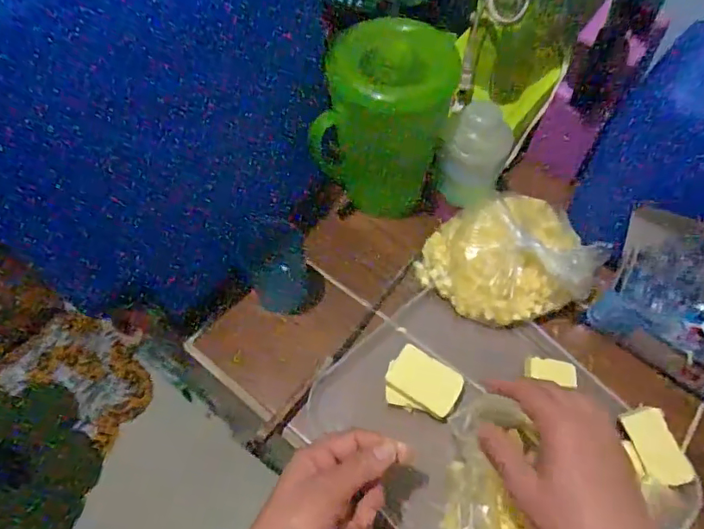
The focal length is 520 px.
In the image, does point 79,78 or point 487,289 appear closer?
point 79,78

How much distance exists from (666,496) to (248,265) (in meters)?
0.445

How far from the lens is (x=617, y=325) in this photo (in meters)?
0.528

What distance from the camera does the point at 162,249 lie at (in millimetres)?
472

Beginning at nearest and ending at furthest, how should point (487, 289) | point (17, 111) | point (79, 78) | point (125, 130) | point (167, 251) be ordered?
point (17, 111)
point (79, 78)
point (125, 130)
point (167, 251)
point (487, 289)

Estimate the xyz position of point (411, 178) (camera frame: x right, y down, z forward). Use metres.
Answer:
(0.069, -0.101, 0.603)

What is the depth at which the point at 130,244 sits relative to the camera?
44.6 centimetres

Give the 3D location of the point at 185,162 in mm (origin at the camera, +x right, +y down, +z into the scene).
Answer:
(-149, -91, 466)

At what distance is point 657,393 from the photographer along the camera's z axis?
1.708ft

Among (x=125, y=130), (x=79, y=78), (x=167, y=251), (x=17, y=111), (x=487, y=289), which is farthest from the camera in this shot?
(x=487, y=289)

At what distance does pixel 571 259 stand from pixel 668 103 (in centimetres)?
20.4

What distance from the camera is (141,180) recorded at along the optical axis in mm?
439

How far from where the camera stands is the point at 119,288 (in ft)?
1.479

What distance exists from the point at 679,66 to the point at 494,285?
0.288 m

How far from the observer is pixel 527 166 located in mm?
644

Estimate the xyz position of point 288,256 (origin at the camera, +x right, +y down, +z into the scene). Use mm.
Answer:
(-69, -9, 563)

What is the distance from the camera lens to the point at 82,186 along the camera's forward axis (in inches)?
15.51

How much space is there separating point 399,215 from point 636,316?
0.899 feet

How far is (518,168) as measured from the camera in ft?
2.131

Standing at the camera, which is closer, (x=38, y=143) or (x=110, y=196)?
(x=38, y=143)

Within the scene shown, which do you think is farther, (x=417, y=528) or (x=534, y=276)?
(x=534, y=276)

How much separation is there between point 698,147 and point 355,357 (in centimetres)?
40.2

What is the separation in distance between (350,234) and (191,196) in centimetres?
19.4
